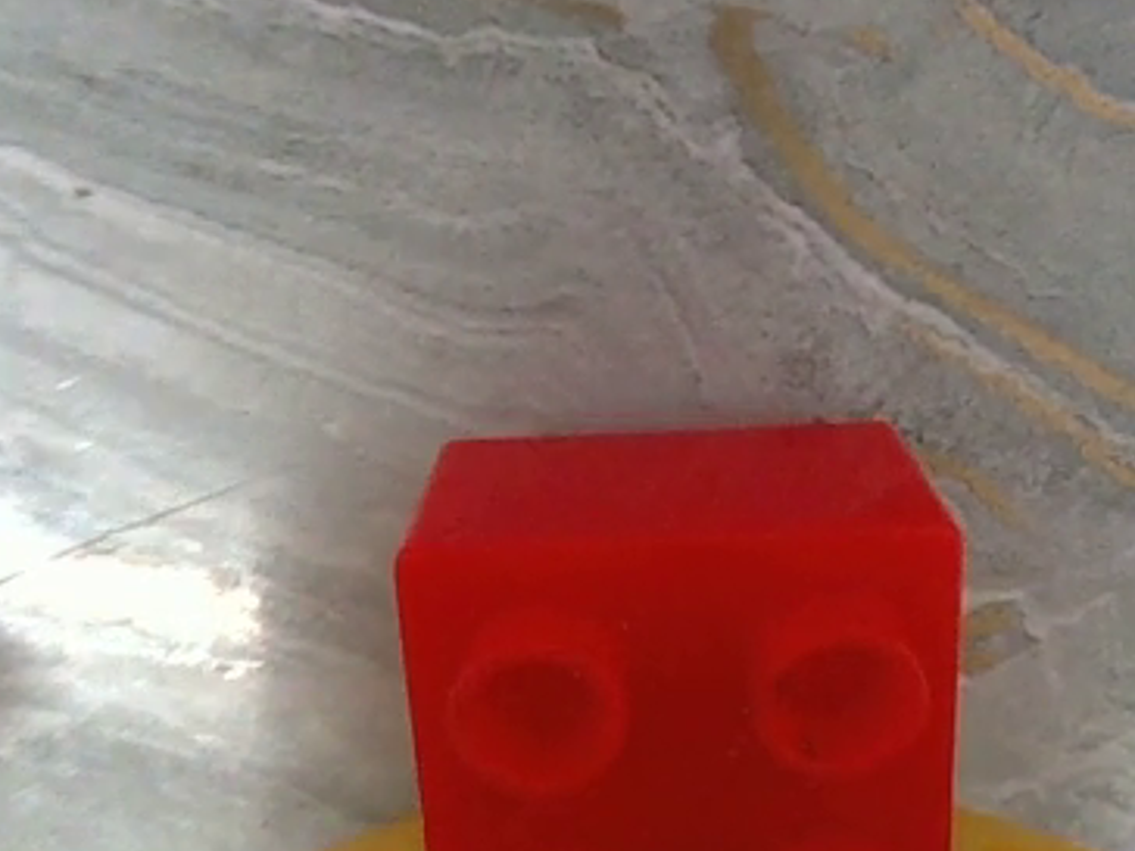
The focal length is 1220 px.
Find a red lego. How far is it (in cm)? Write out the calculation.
Pixel: (684, 637)
Edges: (422, 794), (949, 794)
Apparent size = 949 - 422 = 527 px
Real size: about 3.1 cm
Depth = focal length * real size / apparent size = 1220 * 3.1 / 527 = 7.2 cm
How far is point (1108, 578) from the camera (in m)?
0.095
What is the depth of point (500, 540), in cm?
6.9
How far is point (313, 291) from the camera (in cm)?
8.5
